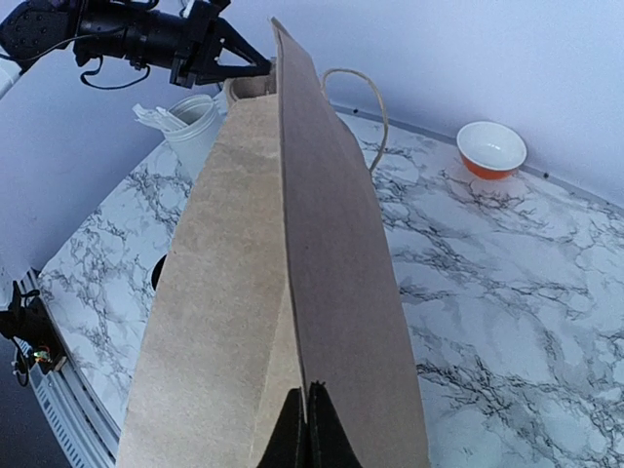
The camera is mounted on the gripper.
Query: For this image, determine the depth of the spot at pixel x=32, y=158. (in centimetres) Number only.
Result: 56.8
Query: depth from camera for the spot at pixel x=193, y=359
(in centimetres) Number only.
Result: 13.2
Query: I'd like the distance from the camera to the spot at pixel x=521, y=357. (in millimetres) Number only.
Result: 334
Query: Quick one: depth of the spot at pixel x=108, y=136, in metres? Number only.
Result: 0.702
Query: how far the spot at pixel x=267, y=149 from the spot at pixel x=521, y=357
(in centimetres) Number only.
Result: 38.1
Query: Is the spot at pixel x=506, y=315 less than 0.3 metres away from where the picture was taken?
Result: no
